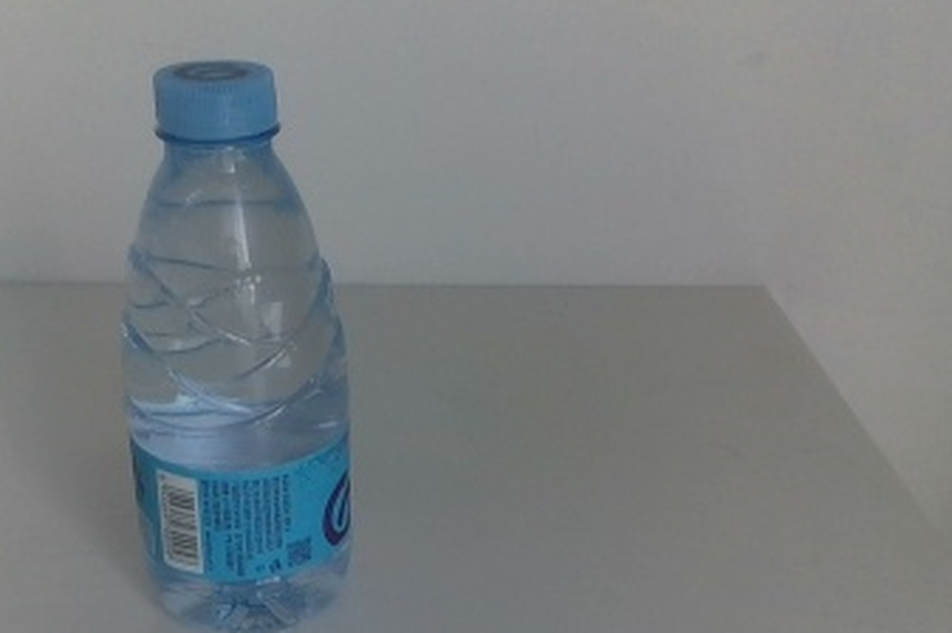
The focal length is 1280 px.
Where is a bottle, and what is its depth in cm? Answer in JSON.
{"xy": [230, 323], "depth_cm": 35.0}
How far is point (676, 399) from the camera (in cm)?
56.4
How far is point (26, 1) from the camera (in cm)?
58.4
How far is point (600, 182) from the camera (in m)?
0.648
